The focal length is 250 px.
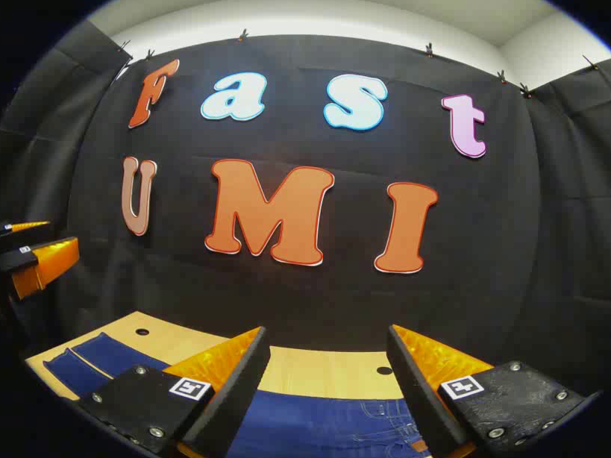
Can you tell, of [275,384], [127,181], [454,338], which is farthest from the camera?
[454,338]

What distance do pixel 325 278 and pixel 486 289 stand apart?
602 mm

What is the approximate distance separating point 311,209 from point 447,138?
18.71 inches

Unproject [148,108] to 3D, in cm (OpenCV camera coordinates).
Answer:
(-53.5, -44.2, 56.6)

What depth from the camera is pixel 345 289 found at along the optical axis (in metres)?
0.676

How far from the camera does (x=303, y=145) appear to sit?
1.949 feet

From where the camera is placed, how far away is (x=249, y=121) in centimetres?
58.3

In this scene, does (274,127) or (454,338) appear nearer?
(274,127)

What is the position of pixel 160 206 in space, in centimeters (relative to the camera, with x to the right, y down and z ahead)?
(-45.0, -7.6, 63.7)

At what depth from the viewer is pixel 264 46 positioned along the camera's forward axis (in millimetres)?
529

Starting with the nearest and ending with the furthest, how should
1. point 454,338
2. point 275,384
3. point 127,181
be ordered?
1. point 275,384
2. point 127,181
3. point 454,338

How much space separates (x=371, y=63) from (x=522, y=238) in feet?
2.849

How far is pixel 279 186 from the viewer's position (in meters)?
0.614

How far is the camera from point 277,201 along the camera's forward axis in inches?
24.43

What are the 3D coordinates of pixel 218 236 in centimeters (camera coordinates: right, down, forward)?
(-24.5, 2.6, 64.7)

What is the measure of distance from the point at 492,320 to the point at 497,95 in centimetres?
95.3

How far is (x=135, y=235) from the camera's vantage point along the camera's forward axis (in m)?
0.665

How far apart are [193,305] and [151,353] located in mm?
255

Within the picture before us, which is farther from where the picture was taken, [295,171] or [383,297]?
[383,297]

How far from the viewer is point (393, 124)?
57.2 centimetres

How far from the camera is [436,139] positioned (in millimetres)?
575

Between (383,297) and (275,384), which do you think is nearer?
(275,384)

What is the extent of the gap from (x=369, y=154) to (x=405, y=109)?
0.201 meters
